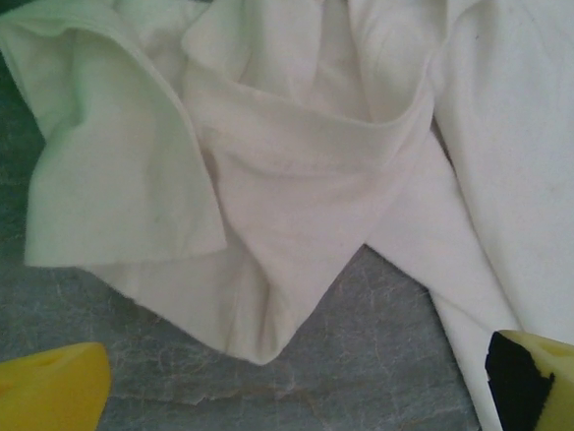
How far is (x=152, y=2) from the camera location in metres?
0.172

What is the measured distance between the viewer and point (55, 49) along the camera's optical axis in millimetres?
163

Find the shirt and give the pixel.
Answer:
(305, 149)

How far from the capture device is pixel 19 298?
16.2 cm

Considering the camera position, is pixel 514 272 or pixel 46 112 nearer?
pixel 46 112

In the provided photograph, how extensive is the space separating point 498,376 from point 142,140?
158 mm

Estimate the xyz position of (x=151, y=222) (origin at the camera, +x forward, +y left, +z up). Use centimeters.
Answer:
(17.4, 6.0, -0.3)

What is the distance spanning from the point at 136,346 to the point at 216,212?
7.0cm

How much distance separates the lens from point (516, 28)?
0.218 meters

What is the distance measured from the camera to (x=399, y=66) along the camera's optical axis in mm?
193

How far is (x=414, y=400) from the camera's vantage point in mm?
208

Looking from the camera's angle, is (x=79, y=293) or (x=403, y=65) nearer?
(x=79, y=293)

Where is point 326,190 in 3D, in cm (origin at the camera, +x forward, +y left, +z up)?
(19.2, -2.0, 1.3)

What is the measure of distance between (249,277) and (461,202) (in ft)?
0.407

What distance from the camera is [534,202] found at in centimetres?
22.5

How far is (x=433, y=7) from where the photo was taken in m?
0.202

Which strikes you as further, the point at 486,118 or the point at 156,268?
the point at 486,118

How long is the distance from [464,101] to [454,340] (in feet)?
0.434
